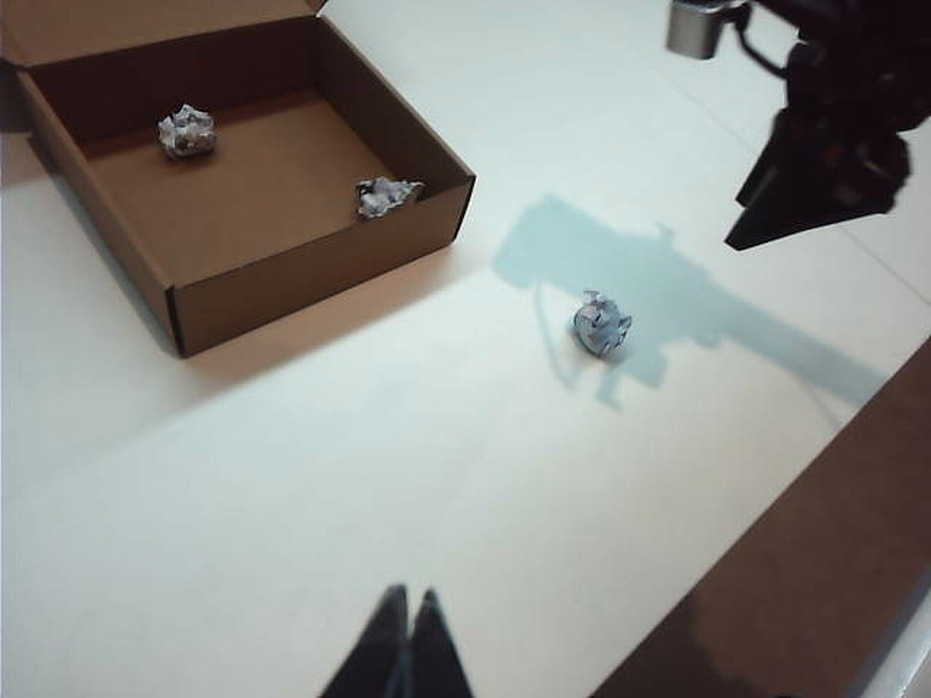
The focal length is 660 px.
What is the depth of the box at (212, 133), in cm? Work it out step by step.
Physical size: about 22.5 cm
Edge pixels: (94, 227), (342, 32)
Size in the image = sqrt((342 - 94)^2 + (227 - 32)^2) = 315 px
Depth = focal length * physical size / size in the image = 660 * 22.5 / 315 = 47.1 cm
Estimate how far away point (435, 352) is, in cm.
42.9
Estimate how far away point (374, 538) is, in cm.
35.4
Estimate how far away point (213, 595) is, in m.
0.321
